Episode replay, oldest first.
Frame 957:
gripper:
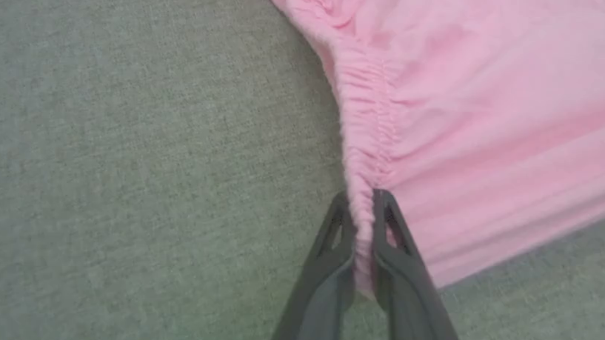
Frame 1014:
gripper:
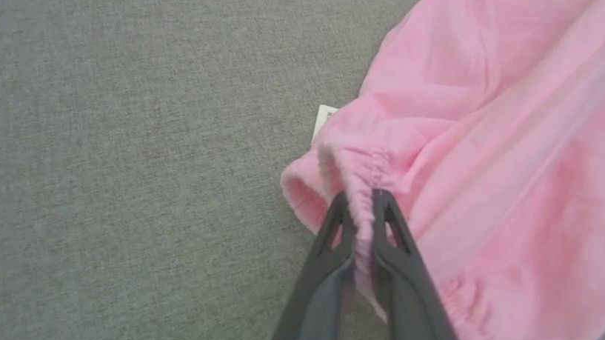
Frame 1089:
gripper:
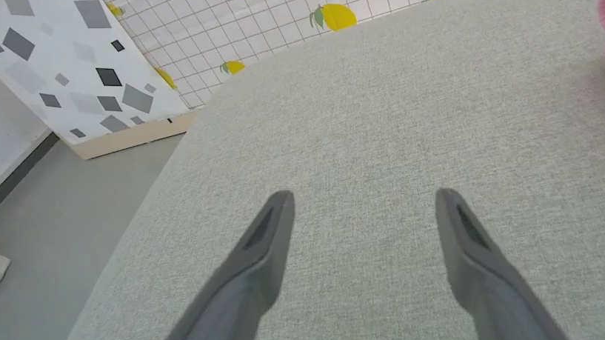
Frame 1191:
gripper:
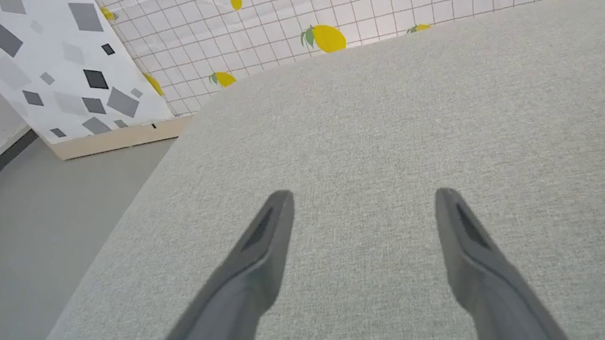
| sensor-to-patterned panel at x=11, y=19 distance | 111 cm. |
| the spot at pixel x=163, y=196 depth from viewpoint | 37 cm. |
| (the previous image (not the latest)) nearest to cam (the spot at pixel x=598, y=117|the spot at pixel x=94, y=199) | The spot at pixel x=598, y=117. |
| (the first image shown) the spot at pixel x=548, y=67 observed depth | 14 cm. |
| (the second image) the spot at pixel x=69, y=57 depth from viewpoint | 20 cm. |
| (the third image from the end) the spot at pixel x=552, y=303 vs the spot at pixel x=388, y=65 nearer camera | The spot at pixel x=552, y=303. |
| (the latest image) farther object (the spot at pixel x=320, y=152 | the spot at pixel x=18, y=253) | The spot at pixel x=18, y=253. |
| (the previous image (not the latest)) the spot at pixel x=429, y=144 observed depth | 23 cm. |
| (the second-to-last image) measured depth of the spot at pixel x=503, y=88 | 23 cm. |
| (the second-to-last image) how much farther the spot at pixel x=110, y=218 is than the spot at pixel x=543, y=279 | 103 cm. |
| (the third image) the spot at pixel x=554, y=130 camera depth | 19 cm. |
